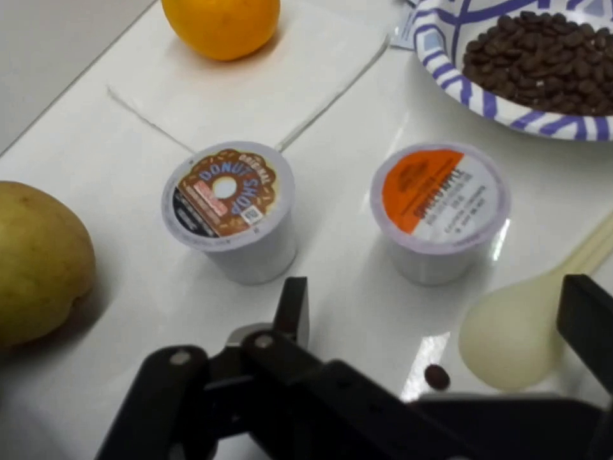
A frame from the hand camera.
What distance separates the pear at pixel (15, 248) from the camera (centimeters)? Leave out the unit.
17.3
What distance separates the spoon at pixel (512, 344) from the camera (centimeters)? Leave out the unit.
17.8
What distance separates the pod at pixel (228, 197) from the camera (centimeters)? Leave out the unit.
18.3
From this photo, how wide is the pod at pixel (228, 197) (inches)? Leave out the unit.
2.0
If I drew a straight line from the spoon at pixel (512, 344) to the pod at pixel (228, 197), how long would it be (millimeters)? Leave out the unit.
123
